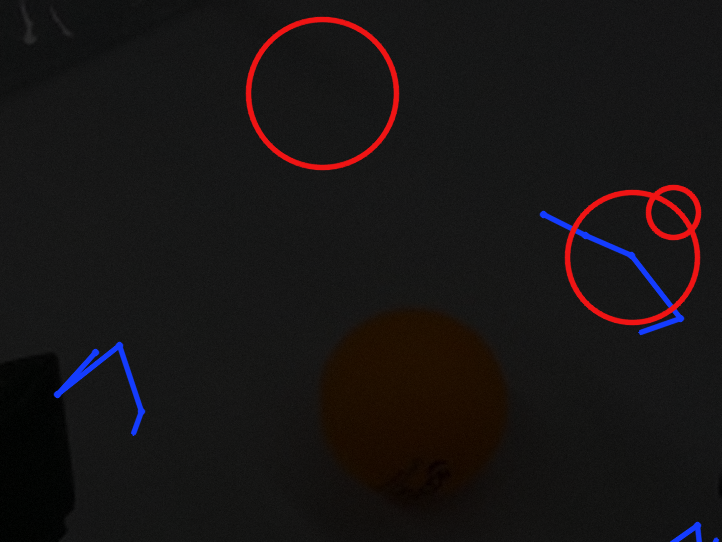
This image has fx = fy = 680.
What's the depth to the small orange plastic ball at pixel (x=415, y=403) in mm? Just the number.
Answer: 125
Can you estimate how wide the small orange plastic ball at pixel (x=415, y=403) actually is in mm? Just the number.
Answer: 38
